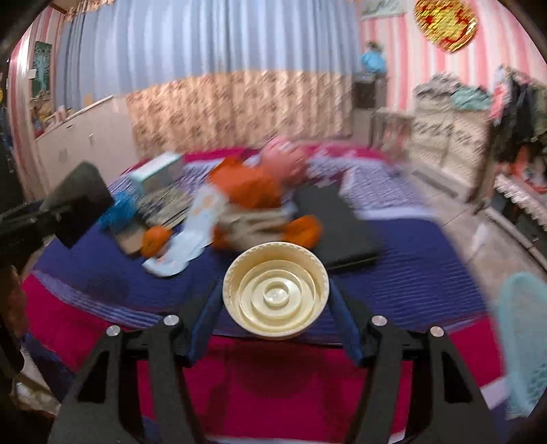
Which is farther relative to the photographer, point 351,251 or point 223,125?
point 223,125

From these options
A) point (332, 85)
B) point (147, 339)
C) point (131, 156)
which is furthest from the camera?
point (332, 85)

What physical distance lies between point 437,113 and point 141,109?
288.7 centimetres

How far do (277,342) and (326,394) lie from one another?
0.179ft

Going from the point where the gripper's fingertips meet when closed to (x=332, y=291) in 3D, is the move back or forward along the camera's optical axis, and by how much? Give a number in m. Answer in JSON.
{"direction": "back", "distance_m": 0.026}

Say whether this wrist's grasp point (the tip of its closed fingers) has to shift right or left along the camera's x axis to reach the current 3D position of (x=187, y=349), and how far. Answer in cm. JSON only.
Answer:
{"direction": "left", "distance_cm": 3.2}

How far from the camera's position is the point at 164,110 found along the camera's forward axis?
1.795 meters

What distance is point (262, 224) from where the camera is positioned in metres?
0.204

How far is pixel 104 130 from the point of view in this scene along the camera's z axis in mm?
1206

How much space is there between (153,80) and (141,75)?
158 mm

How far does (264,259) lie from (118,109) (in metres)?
2.073

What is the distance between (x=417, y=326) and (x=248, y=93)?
2.510 meters

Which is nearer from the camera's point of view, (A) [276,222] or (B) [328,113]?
(A) [276,222]

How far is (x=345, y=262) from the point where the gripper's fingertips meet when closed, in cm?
9.2

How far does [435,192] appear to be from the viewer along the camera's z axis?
4.616ft

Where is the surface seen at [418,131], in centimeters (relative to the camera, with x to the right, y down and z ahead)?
(135.9, -87.3, 149.9)

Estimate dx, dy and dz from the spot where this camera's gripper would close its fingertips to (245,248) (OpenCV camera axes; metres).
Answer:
(-0.027, -0.014, 0.061)

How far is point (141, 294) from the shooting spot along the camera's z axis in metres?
0.177

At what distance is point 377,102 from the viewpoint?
2.062 metres

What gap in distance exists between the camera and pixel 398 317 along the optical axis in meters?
0.145

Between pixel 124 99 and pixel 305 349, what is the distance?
7.268 feet

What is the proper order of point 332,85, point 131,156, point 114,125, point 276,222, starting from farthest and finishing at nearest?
1. point 332,85
2. point 131,156
3. point 114,125
4. point 276,222

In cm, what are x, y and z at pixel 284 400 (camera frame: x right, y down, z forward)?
(0.7, 11.7, 10.3)

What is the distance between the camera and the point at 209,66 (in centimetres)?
170.1

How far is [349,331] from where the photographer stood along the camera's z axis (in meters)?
0.075

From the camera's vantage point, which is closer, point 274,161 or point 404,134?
point 274,161

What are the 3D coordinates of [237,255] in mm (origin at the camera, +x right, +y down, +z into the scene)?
(-40, 33, 222)
